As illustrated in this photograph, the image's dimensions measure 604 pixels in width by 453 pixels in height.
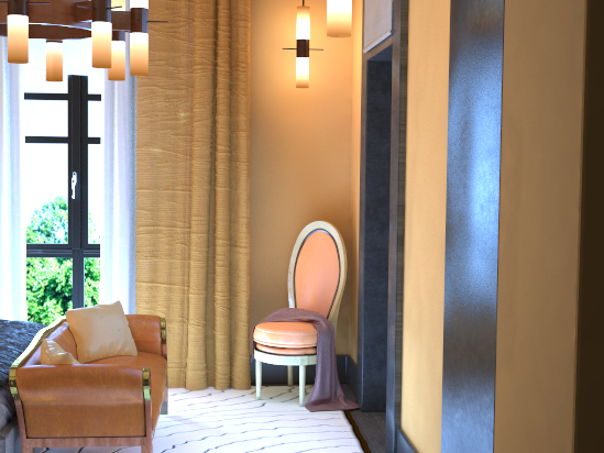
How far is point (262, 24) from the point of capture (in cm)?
663

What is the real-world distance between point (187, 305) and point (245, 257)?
511 millimetres

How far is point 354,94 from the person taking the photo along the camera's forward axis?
6659mm

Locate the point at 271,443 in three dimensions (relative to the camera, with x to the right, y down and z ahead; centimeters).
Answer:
(-17, 118, 531)

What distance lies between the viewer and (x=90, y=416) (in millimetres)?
4393

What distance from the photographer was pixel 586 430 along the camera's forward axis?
1990 mm

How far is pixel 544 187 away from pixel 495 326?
503mm

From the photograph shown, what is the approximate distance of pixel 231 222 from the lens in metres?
6.56

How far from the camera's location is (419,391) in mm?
4520

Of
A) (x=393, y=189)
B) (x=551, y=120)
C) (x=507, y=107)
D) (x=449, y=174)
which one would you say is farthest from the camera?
(x=393, y=189)

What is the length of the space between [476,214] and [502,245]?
250 mm

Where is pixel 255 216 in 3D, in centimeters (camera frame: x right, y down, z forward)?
(-32, -7, 671)

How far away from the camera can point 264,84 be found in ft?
21.8

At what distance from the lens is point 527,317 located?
7.50 ft

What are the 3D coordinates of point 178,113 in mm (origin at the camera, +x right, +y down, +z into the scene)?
(-818, -750, 6480)

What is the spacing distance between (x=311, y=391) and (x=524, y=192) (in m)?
4.39

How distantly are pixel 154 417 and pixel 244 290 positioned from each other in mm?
2088

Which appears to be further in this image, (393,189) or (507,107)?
(393,189)

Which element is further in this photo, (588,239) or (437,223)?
(437,223)

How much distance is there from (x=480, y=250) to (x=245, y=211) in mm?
3914

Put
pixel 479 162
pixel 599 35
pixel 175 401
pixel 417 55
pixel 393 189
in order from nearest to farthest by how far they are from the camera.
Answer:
pixel 599 35, pixel 479 162, pixel 417 55, pixel 393 189, pixel 175 401

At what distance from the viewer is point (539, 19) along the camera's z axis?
221cm

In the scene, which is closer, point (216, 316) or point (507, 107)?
point (507, 107)
